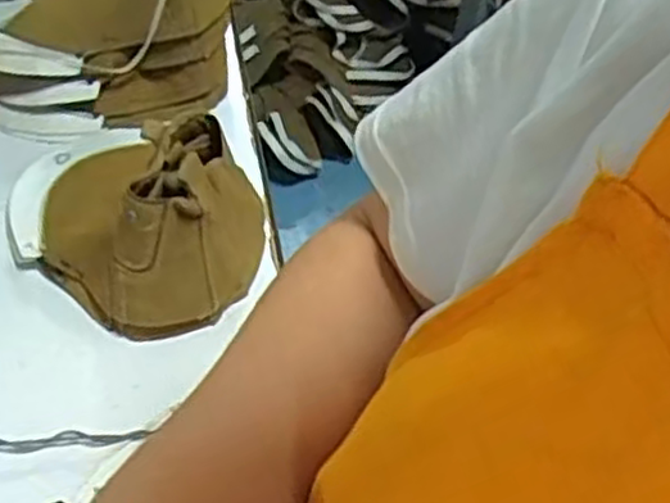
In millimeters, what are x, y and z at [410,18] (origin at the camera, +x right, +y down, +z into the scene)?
(173, -537, 2032)

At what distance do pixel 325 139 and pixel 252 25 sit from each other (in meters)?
0.315

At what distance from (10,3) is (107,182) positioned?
14.97 inches

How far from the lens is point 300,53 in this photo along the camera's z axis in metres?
2.039

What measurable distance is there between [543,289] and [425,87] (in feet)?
0.385

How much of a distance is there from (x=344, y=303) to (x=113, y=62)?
1.916 feet

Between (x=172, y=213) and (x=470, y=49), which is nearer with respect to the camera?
(x=470, y=49)

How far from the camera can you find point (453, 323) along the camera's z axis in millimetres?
279

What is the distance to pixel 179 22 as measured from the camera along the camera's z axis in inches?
32.96

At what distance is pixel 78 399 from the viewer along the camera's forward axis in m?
0.681

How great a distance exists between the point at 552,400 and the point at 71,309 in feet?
1.954

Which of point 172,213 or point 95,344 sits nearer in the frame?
point 172,213

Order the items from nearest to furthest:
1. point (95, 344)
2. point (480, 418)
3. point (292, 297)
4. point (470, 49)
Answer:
point (480, 418) < point (470, 49) < point (292, 297) < point (95, 344)

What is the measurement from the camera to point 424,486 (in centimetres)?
25.3

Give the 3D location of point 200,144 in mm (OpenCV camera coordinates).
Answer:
(-105, -83, 682)

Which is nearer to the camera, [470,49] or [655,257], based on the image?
[655,257]

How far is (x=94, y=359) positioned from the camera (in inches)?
28.12

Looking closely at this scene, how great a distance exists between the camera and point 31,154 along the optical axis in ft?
2.795

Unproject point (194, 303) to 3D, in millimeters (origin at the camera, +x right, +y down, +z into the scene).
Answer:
(-113, 42, 703)

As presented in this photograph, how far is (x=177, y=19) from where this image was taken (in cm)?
83.6

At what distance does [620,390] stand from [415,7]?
1905 mm

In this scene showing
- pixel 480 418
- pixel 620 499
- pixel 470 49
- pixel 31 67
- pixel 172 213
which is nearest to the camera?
pixel 620 499

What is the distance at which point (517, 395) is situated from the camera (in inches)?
9.20
